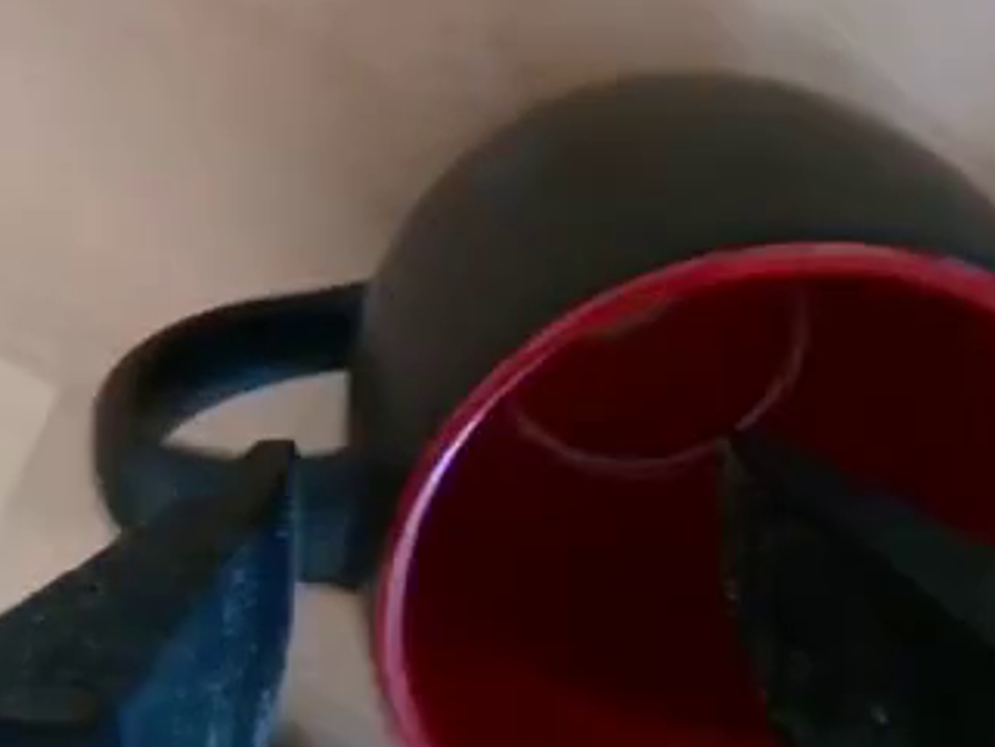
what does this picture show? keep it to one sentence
it's a close-up of a dark mug with a red interior, with a gripper's two fingers in front of it.
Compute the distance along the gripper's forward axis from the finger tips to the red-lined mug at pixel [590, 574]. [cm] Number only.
4.6
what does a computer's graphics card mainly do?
it mainly handles drawing the images that get shown on the screen.
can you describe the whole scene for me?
a dark mug with a red inside and a handle on the left is seen close up on a pale surface. two dark gripper fingers reach in from the bottom corners, and the left one has a blue face. the right finger is in front of the mug's opening.
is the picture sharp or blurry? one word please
blurry
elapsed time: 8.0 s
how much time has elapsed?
8.0 s have elapsed.
